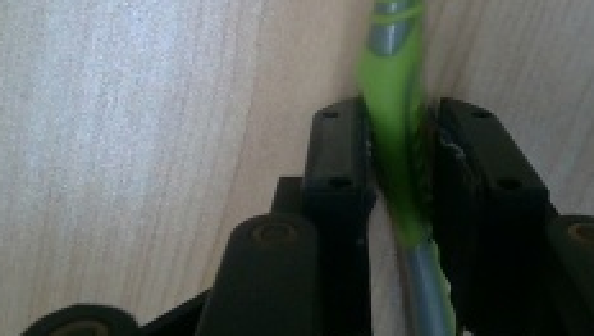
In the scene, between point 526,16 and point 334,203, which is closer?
point 334,203

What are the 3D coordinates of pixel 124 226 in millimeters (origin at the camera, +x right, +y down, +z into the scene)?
(-35, 12, 120)

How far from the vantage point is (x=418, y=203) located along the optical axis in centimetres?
9.4

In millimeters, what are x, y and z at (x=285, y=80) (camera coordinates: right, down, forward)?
(-2, -17, 106)

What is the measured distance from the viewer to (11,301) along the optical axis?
12.8 centimetres

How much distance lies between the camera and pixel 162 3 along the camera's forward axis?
103mm

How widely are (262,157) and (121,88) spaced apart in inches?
1.18

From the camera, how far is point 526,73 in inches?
4.02

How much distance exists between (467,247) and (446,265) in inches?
0.40

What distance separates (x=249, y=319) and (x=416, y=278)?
48 millimetres

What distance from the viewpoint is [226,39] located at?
10.4 centimetres

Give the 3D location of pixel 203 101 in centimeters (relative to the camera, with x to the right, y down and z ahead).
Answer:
(-1.8, -1.3, 10.9)

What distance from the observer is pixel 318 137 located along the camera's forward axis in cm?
8.3

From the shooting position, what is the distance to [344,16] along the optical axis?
101 mm

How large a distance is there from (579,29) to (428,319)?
0.198 feet

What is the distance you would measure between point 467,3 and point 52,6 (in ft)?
0.250

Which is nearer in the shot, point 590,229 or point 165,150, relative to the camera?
point 590,229

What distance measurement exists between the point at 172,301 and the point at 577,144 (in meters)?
0.091

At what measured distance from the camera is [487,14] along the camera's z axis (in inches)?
3.88

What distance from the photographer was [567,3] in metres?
0.097
